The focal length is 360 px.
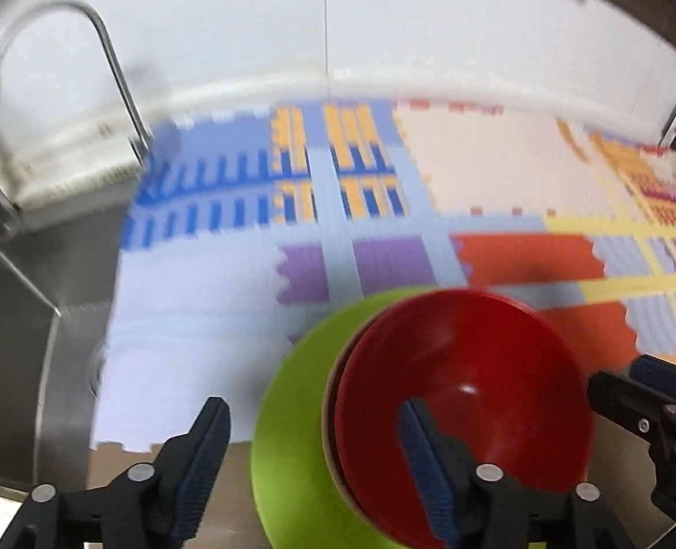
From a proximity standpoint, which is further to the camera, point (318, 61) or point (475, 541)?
point (318, 61)

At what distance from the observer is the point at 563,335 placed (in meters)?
0.240

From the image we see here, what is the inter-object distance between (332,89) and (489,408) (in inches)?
15.08

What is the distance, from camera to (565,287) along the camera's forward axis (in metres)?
0.268

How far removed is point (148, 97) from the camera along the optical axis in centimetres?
35.3

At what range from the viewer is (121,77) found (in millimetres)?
253

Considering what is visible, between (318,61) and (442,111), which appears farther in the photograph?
(442,111)

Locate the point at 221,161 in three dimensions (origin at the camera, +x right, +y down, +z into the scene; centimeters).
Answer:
(-12.0, -12.1, 34.7)

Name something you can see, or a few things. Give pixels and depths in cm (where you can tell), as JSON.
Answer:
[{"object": "red bowl", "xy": [464, 359], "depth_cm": 16.9}, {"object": "steel sink", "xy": [1, 355]}, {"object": "lime-green plate", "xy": [295, 383], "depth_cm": 19.3}, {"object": "colourful foam mat", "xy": [492, 164], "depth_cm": 35.9}]

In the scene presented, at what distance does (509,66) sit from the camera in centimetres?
38.9

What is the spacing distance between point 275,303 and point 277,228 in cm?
7.3

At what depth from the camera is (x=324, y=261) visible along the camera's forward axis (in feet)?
0.893

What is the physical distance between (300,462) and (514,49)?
0.522 m

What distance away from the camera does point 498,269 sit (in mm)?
275

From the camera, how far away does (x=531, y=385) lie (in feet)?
0.492

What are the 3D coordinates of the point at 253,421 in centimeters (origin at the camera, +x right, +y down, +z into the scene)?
(-5.2, 9.0, 20.0)

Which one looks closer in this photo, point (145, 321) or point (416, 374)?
point (416, 374)

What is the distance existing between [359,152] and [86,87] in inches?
13.65
